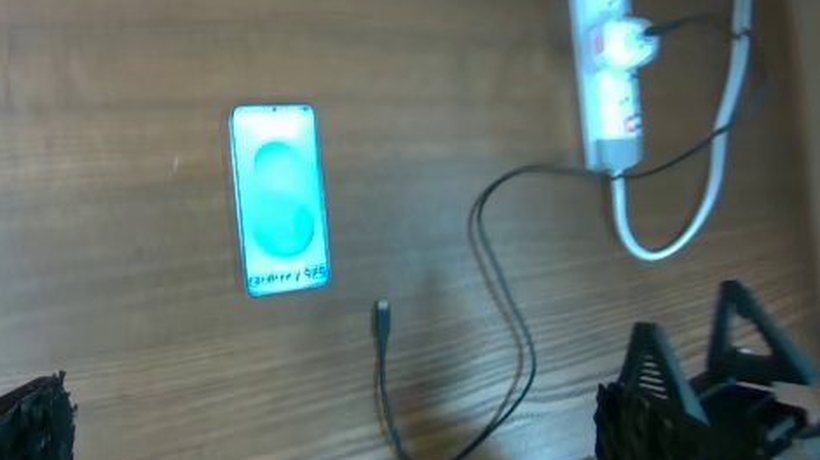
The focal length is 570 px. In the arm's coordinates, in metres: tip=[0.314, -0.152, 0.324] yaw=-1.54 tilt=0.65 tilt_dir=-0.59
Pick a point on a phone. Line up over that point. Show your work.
Phone: at (273, 129)
Where the gripper would land: (151, 285)
Error right in the picture ≈ 0.088 m
Error up in the picture ≈ 0.121 m
Picture right, in the arm's axes = (cos(yaw), sin(yaw)) = (cos(-1.54), sin(-1.54)) = (0.031, -1.000)
Picture up, in the arm's axes = (-sin(yaw), cos(yaw)) = (1.000, 0.031)
Move = error right * picture right + error up * picture up = 0.088 * (0.031, -1.000) + 0.121 * (1.000, 0.031) = (0.124, -0.084) m
Target = tip + move = (0.314, -0.152) + (0.124, -0.084) = (0.438, -0.236) m
Distance to move = sqrt(0.124^2 + (-0.084)^2) = 0.150 m
Lined up before the move (within 0.02 m)? 0.150 >= 0.02, so no
